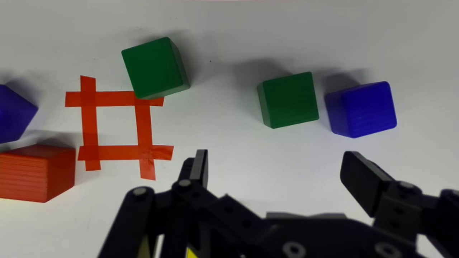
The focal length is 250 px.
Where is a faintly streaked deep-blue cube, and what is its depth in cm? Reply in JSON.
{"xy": [370, 109], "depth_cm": 24.7}
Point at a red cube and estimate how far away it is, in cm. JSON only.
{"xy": [23, 176], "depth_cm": 25.3}
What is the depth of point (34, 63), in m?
0.290
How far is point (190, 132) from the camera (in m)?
0.299
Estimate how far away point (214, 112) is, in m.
0.297
